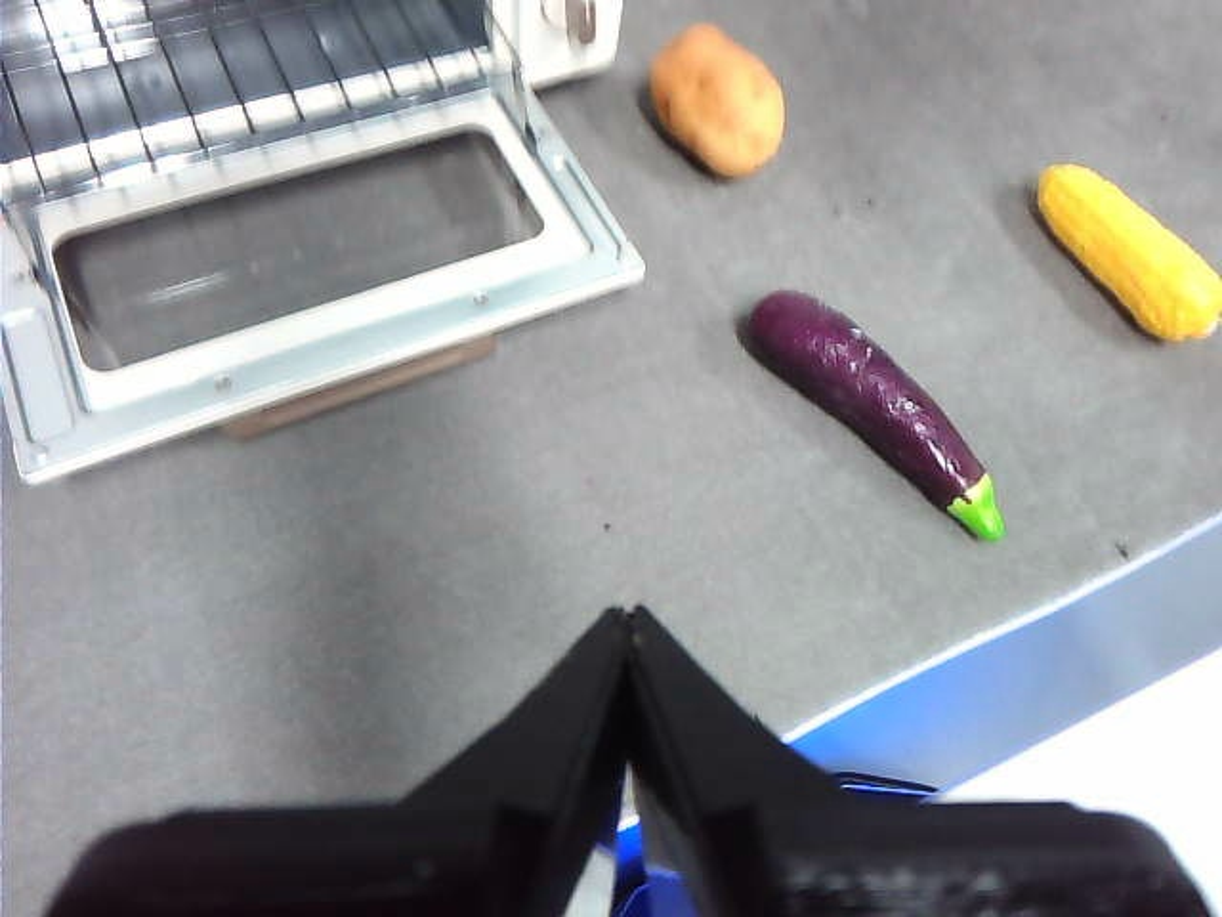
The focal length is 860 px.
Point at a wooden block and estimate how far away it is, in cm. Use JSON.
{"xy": [270, 419], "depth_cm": 41.8}
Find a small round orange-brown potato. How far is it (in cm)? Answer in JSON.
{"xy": [718, 100], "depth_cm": 48.8}
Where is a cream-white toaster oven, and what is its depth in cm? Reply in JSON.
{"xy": [273, 201], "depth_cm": 48.0}
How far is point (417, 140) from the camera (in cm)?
46.9
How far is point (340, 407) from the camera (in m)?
0.434
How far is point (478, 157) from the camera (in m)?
0.511
